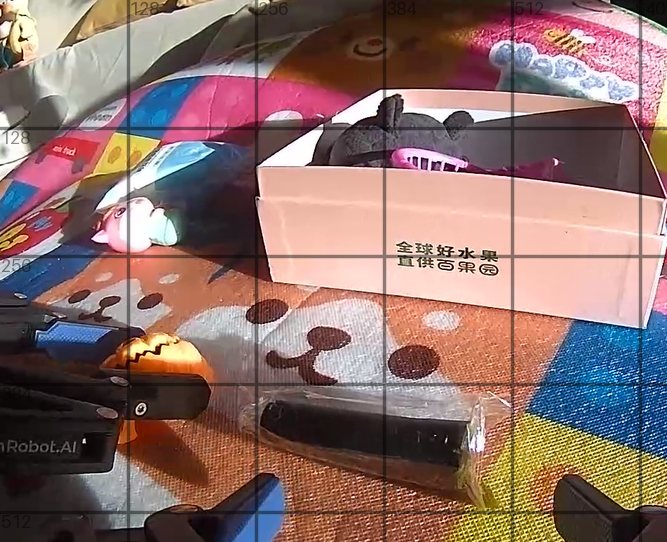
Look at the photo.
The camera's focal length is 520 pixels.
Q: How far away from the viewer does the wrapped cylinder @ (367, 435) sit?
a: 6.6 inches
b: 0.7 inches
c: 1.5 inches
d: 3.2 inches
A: a
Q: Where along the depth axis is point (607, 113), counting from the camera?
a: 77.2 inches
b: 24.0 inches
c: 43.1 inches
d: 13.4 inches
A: d
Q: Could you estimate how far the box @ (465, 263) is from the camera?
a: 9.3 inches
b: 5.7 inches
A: a
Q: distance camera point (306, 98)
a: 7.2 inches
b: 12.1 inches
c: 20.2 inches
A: c
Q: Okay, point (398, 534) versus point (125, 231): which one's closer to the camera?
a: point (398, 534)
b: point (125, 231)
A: a
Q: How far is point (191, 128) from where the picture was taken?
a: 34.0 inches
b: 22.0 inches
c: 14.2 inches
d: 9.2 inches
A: b
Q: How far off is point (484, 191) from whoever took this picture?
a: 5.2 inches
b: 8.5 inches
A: b
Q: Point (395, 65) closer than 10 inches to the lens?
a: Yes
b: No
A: b
